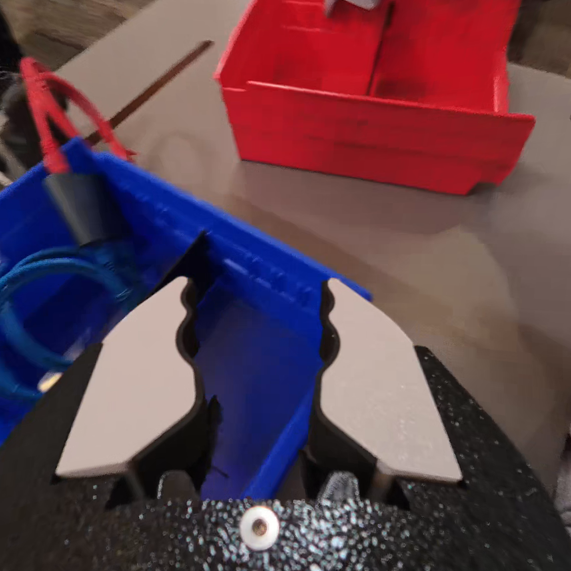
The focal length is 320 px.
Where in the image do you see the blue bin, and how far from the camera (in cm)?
(257, 273), 26.2 cm

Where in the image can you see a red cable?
[55, 115]

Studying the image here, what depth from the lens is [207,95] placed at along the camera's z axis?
469mm

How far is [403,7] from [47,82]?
41.0 centimetres

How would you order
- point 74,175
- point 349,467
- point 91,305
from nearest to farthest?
point 349,467, point 74,175, point 91,305

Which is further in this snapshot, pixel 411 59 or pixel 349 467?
pixel 411 59

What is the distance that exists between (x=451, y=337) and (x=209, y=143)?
35.9 cm

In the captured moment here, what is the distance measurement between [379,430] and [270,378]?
0.713 feet

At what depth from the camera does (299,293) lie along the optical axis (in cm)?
24.6

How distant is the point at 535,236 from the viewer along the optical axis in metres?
0.364

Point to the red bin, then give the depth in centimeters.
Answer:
(361, 136), 34.1 centimeters

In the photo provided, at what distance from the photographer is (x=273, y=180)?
1.290 feet

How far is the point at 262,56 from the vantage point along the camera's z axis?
430 mm

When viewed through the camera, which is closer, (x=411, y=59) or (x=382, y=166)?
(x=382, y=166)

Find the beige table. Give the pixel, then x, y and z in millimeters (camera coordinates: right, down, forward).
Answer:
(412, 273), at (125, -10, 337)

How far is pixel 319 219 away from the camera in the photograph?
14.43 inches

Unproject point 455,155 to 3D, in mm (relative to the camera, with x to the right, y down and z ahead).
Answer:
(162, -124, 339)

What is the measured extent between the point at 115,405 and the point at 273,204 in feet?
1.082

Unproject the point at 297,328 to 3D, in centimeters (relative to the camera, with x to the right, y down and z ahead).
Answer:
(0.9, 3.9, 28.7)

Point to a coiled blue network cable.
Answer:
[8, 319]

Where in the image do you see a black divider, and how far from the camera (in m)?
(194, 257), 0.260 m

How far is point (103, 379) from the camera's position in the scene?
7.4 centimetres

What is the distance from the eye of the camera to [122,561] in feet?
0.136
